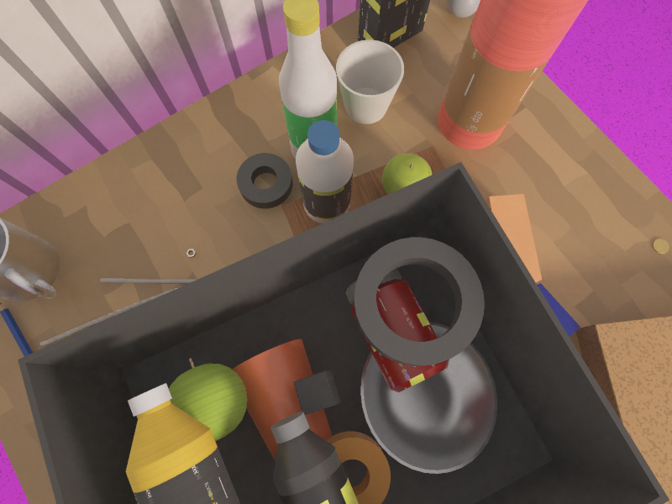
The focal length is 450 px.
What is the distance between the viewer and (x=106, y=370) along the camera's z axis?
473 mm

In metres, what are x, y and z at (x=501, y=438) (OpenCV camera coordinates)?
(0.180, 0.203, 0.491)

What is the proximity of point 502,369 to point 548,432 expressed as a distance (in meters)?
0.077

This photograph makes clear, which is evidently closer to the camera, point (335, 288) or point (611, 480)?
point (611, 480)

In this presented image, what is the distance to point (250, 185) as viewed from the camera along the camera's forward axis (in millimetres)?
560

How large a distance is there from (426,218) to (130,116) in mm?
454

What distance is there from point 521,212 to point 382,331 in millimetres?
243

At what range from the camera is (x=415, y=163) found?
0.528 metres

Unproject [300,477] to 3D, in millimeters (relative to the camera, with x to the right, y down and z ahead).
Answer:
(-28, 175, 349)

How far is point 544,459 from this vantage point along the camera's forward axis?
485 mm

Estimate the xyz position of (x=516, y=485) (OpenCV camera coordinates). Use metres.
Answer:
(0.187, 0.242, 0.468)

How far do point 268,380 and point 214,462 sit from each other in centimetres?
10.1

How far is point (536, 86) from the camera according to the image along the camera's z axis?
0.624 meters

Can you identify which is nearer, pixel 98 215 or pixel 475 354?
pixel 475 354

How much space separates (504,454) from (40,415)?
0.442m

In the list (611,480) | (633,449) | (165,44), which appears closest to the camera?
(633,449)

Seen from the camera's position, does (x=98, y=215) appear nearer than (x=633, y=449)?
No

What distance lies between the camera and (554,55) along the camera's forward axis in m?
1.382

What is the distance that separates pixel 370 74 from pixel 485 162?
19.1 cm

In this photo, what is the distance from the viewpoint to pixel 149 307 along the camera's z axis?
0.366 meters

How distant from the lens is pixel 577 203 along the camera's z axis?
0.574 metres

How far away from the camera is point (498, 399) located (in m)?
0.503

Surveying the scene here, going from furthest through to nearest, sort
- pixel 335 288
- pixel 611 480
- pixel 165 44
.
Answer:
pixel 165 44
pixel 335 288
pixel 611 480
